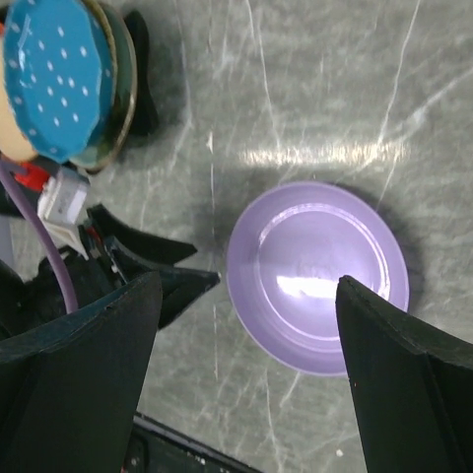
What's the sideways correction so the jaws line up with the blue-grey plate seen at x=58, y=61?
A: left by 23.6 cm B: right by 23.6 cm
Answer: A
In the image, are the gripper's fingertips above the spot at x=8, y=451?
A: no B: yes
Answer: B
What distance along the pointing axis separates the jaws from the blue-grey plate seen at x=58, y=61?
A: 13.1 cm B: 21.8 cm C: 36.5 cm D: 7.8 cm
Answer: C
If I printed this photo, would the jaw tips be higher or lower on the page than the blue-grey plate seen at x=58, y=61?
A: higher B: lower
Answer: B
